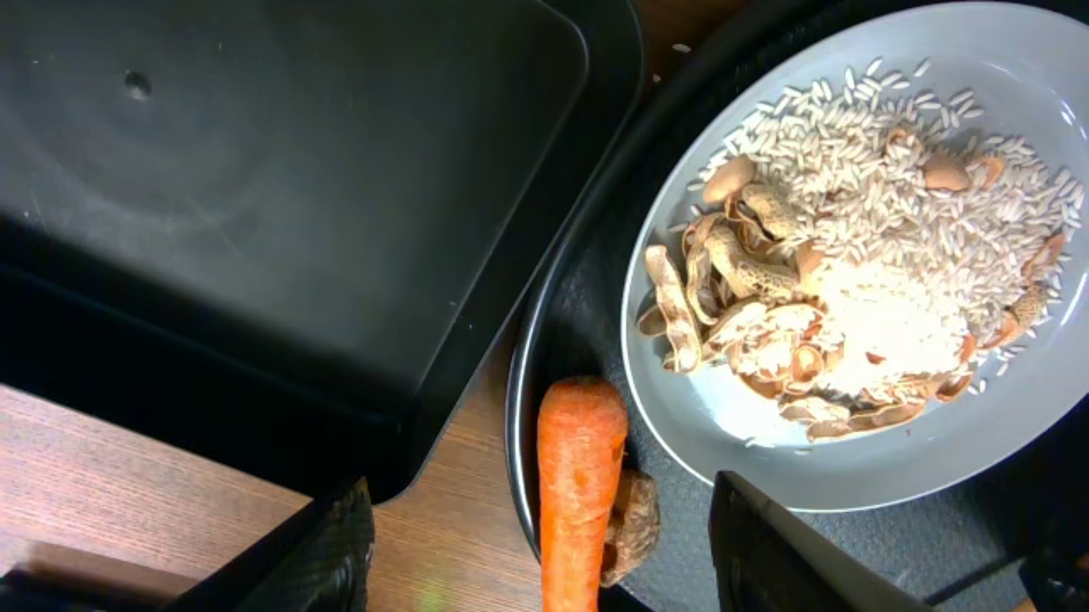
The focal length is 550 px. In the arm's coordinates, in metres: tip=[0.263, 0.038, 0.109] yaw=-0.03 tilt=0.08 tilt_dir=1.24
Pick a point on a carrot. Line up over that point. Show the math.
Carrot: pixel (584, 417)
Where the gripper would land: (536, 296)
Offset right in the image ≈ 0.017 m
Offset up in the image ≈ -0.042 m
Image right, in the arm's axes = (cos(yaw), sin(yaw)) = (cos(-0.03), sin(-0.03)) = (1.000, -0.030)
Image up, in the arm's axes = (-sin(yaw), cos(yaw)) = (0.030, 1.000)
Move = offset right × image right + offset up × image up = 0.017 × (1.000, -0.030) + (-0.042) × (0.030, 1.000) = (0.016, -0.043) m
Target = tip + move = (0.263, 0.038) + (0.016, -0.043) = (0.279, -0.005) m
Length of the move = √(0.016² + (-0.043)²) = 0.046 m
Already lined up (within 0.02 m)? 0.046 ≥ 0.02, so no
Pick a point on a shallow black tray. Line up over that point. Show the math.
Shallow black tray: pixel (296, 169)
Where the gripper would land: (536, 296)
Offset right in the image ≈ -0.080 m
Offset up in the image ≈ 0.041 m
Image right, in the arm's axes = (cos(yaw), sin(yaw)) = (cos(-0.03), sin(-0.03)) = (1.000, -0.030)
Image up, in the arm's axes = (-sin(yaw), cos(yaw)) = (0.030, 1.000)
Move = offset right × image right + offset up × image up = -0.080 × (1.000, -0.030) + 0.041 × (0.030, 1.000) = (-0.079, 0.043) m
Target = tip + move = (0.263, 0.038) + (-0.079, 0.043) = (0.184, 0.081) m
Length of the move = √((-0.079)² + 0.043²) = 0.090 m
Already lined up (within 0.02 m)? 0.090 ≥ 0.02, so no
